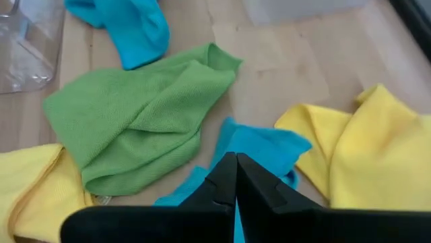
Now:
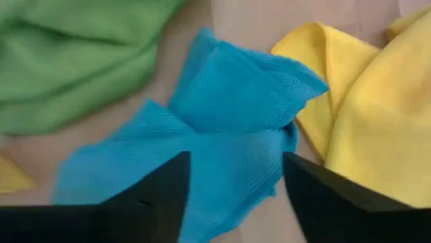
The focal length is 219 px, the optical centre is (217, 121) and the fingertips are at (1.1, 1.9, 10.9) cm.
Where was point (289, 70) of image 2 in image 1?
[284, 139]
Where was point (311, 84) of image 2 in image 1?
[298, 146]
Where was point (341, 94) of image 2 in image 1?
[330, 149]
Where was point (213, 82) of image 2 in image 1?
[237, 150]
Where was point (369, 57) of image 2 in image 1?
[345, 121]
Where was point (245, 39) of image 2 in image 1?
[255, 120]
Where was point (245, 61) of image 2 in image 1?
[256, 135]
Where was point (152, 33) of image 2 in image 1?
[197, 124]
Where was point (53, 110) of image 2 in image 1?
[139, 178]
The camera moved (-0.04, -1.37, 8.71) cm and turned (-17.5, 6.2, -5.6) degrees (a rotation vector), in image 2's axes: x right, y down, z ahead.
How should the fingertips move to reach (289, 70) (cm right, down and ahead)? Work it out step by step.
In image 1: (284, 139)
Lens distortion: small
Corrected for the turn = (284, 139) rotated by (17.5, -6.2, 5.6) degrees = (261, 77)
Shift in x = 261 - 289 = -28 px
Pixels from centre = 261 - 217 = 44 px
Depth = (focal length * move right - pixels from centre * move ahead) / shift = (219 * (-0.04) - 44 * 8.71) / (-28) = (-8.76 - 383.24) / (-28) = -392 / (-28) = 14.0 cm
Right of the camera = (x - centre x) * depth / focal length = (289 - 217) * 14.0 / 219 = 4.6 cm
Down from the camera = (y - centre y) * depth / focal length = (70 - 121) * 14.0 / 219 = -3.3 cm
Offset = (right, down, depth) - fingertips = (4.6, -3.3, 14.0) - (1.1, 1.9, 10.9) = (3.5, -5.2, 3.1) cm
Between the fingers? no
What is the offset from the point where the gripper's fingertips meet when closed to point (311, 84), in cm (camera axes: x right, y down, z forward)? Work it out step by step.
In image 1: (298, 146)
Lens distortion: small
Corrected for the turn = (298, 146) rotated by (17.5, -6.2, 5.6) degrees = (273, 85)
Shift in x = 273 - 311 = -38 px
Pixels from centre = 273 - 217 = 56 px
Depth = (focal length * move right - pixels from centre * move ahead) / shift = (219 * (-0.04) - 56 * 8.71) / (-38) = (-8.76 - 487.76) / (-38) = -496.52 / (-38) = 13.1 cm
Right of the camera = (x - centre x) * depth / focal length = (311 - 217) * 13.1 / 219 = 5.6 cm
Down from the camera = (y - centre y) * depth / focal length = (84 - 121) * 13.1 / 219 = -2.2 cm
Offset = (right, down, depth) - fingertips = (5.6, -2.2, 13.1) - (1.1, 1.9, 10.9) = (4.5, -4.1, 2.2) cm
Between the fingers? no
